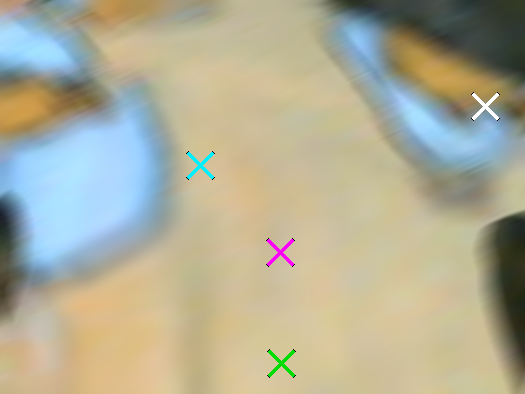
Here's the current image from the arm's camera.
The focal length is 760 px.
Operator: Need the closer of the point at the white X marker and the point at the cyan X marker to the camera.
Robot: The point at the cyan X marker
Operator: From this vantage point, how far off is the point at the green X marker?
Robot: 28.1cm
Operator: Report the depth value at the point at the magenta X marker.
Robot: 32.1cm
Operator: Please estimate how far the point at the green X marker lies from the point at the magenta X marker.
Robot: 5.5cm
